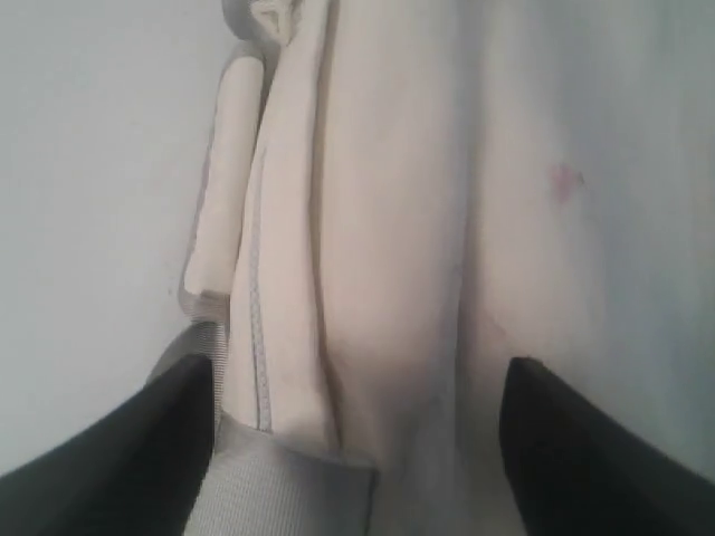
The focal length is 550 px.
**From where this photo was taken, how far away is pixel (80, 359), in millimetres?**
approx. 257 millimetres

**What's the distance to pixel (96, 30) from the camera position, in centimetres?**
approx. 28.8 centimetres

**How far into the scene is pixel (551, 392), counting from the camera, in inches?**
approx. 3.9 inches

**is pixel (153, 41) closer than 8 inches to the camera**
no

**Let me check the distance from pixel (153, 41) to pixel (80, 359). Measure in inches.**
approx. 6.5 inches

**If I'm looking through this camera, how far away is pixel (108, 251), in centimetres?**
approx. 26.9 centimetres

